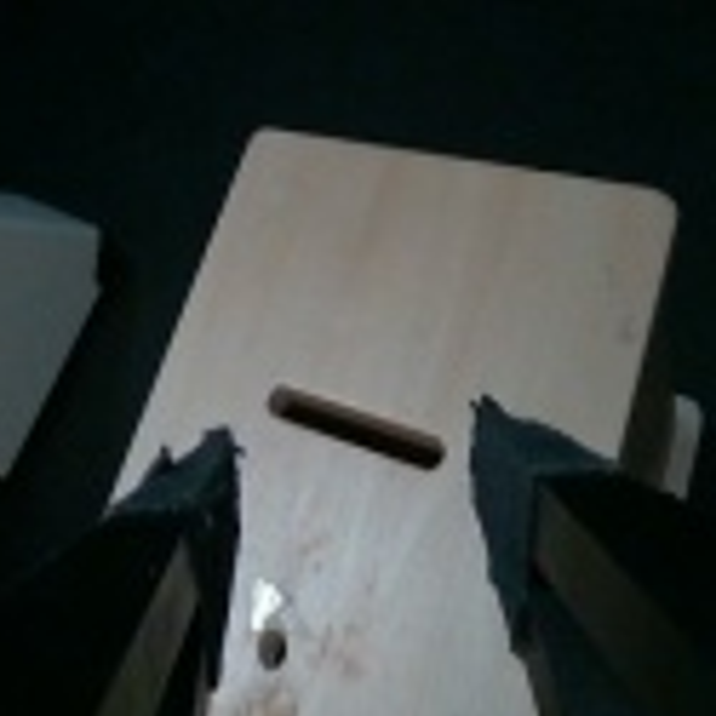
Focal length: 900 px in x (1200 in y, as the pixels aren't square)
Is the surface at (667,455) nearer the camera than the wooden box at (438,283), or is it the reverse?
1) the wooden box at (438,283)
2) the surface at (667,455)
1) the wooden box at (438,283)
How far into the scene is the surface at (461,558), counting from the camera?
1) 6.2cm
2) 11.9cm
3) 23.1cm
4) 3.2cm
3) 23.1cm
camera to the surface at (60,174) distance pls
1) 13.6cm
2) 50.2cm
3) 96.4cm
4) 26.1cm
2) 50.2cm
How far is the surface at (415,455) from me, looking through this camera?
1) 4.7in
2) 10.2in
2) 10.2in
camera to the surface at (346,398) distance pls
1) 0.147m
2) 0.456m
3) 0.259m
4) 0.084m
3) 0.259m
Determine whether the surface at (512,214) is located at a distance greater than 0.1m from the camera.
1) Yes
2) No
1) Yes
